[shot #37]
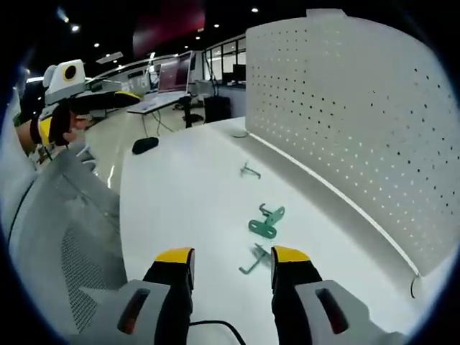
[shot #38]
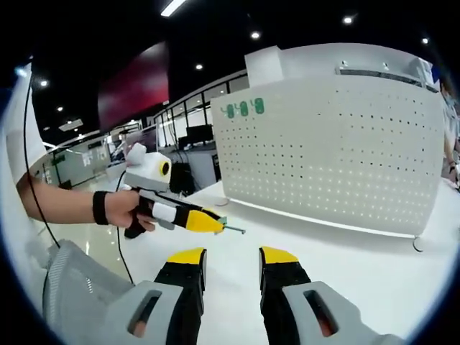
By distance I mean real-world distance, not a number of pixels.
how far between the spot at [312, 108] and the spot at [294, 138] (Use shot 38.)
0.088 m
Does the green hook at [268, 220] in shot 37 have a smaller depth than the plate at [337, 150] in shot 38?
yes
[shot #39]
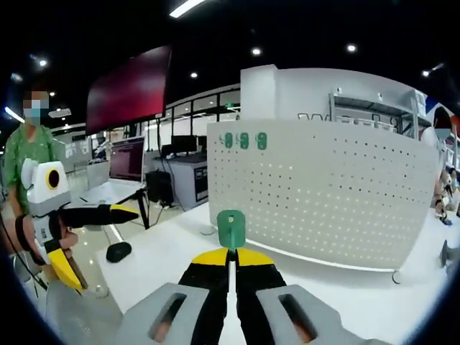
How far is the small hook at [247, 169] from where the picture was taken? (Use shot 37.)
0.333 m
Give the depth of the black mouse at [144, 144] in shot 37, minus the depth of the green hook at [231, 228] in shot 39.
0.300 m
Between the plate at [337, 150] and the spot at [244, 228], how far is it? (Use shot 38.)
0.308 m
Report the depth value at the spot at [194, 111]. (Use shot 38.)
4.827 m
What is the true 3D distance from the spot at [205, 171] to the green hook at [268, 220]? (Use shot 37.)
0.185 m
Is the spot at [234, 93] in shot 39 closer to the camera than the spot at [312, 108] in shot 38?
no
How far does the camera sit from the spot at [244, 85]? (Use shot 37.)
2.434 m
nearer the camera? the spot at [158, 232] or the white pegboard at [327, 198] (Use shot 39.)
the white pegboard at [327, 198]
